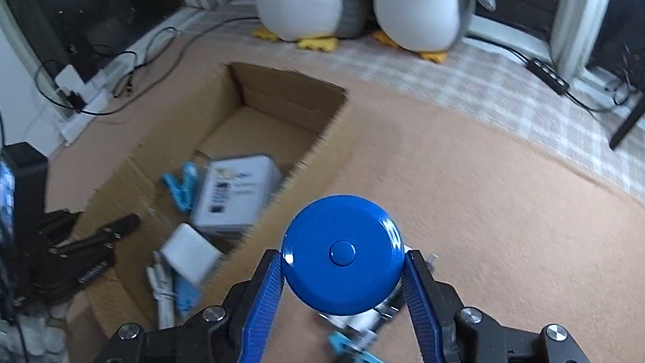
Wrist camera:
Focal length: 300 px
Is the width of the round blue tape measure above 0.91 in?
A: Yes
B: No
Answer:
A: Yes
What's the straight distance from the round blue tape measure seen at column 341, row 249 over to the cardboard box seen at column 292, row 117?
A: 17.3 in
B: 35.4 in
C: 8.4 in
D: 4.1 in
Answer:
C: 8.4 in
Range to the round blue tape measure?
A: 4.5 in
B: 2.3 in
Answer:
A: 4.5 in
